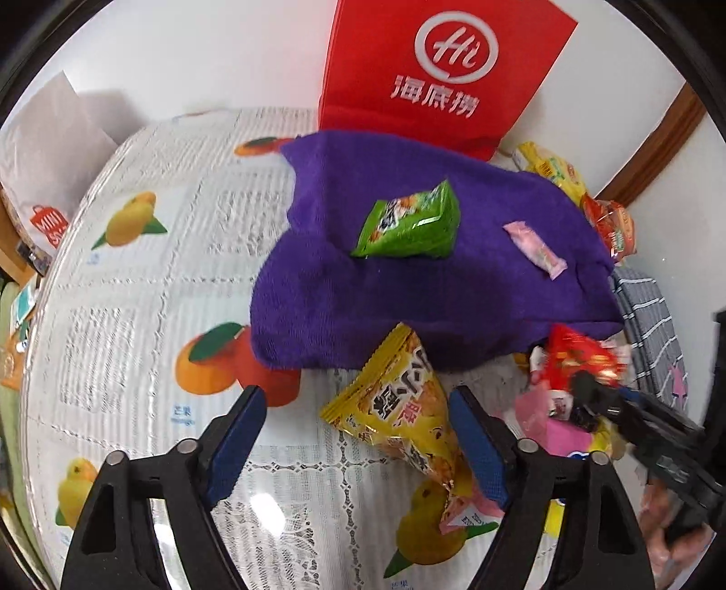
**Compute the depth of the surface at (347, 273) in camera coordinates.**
16.7 cm.

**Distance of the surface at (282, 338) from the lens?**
14.0 cm.

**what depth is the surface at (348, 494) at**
13.6 cm.

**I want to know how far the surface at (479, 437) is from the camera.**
8.0 cm.

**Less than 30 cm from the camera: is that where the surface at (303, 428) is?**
Yes.

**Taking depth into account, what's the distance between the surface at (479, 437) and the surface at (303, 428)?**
10.2 cm.

